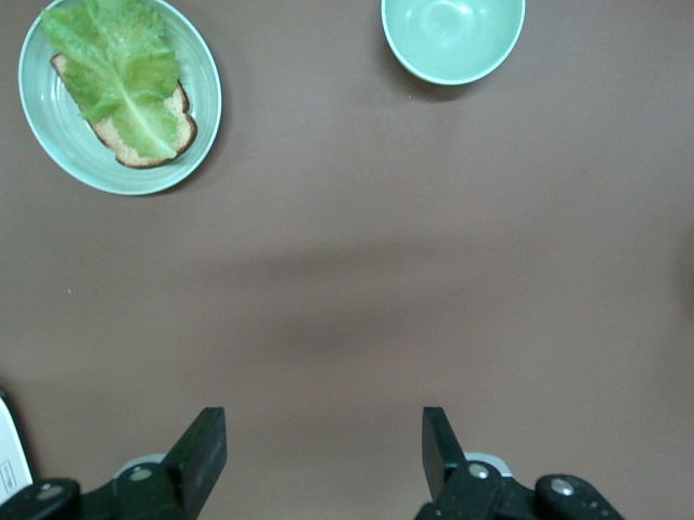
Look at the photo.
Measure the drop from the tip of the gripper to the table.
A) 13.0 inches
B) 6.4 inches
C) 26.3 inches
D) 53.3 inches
A)
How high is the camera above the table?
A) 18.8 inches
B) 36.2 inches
A)
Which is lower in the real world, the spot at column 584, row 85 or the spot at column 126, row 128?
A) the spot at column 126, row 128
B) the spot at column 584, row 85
B)
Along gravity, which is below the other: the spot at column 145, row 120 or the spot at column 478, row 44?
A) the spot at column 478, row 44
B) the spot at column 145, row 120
A)
